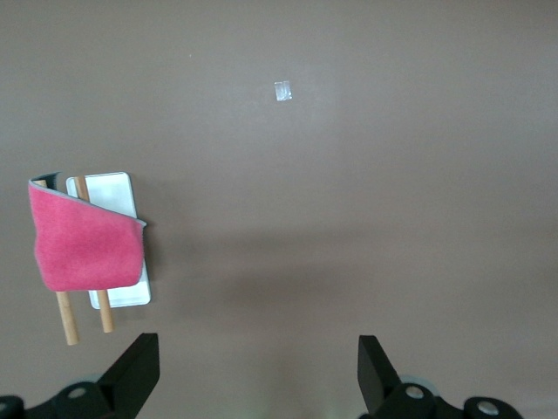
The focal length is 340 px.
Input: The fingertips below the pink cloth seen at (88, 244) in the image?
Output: Yes.
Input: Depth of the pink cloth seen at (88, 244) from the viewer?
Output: It's roughly 0.479 m from the lens.
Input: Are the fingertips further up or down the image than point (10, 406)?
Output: In the image, the fingertips appear further up.
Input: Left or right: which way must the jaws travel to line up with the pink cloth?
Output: Pretty sure it's left.
